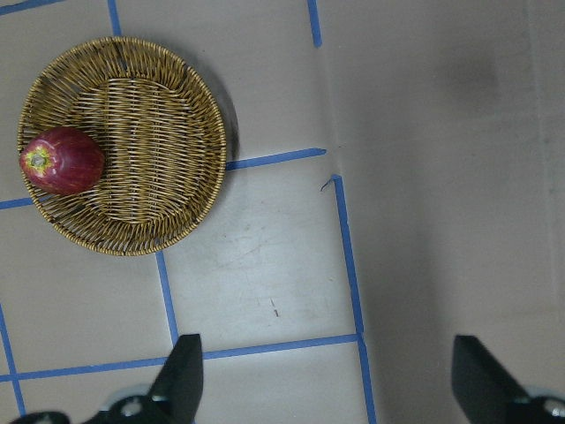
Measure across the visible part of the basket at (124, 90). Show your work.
Actual size ≈ 25.0 cm
Edge pixels: (121, 37), (121, 255)
Size in the image = 255 - 37 = 218 px
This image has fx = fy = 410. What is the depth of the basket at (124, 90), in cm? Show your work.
Distance from the camera = focal length * actual size / size in the image = 410 * 25.0 / 218 = 47.0 cm
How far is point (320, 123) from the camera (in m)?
0.493
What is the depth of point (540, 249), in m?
0.486
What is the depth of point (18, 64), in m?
0.516
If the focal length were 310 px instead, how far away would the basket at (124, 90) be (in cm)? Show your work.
Distance from the camera = focal length * actual size / size in the image = 310 * 25.0 / 218 = 35.6 cm
